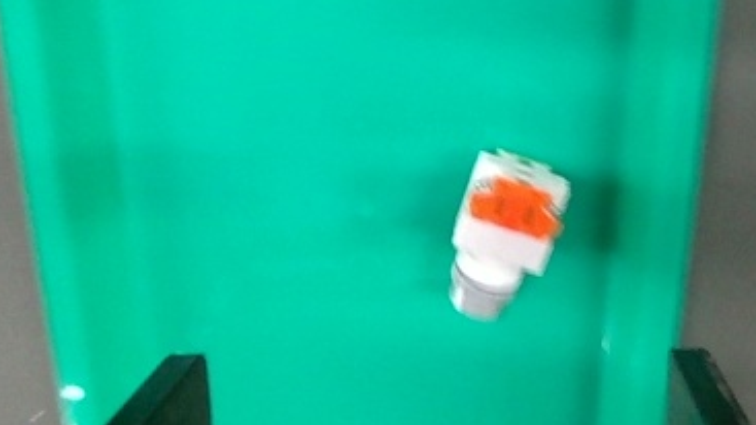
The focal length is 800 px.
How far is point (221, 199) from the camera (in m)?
0.35
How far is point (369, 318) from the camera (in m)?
0.36
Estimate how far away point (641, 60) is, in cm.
30.7
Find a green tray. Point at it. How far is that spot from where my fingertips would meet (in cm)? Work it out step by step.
Where the fingertips would meet: at (442, 405), depth ≈ 16.4 cm
Green tray: at (277, 3), depth ≈ 32.3 cm
Ahead = object depth − fingertip depth = 32.3 − 16.4 = 15.9 cm
Right of the fingertips ≈ -7.7 cm
Down from the fingertips ≈ -10.3 cm
Straight-line distance = √(ahead² + right² + down²) = √(15.9² + (-7.7)² + (-10.3)²) = 20.4 cm
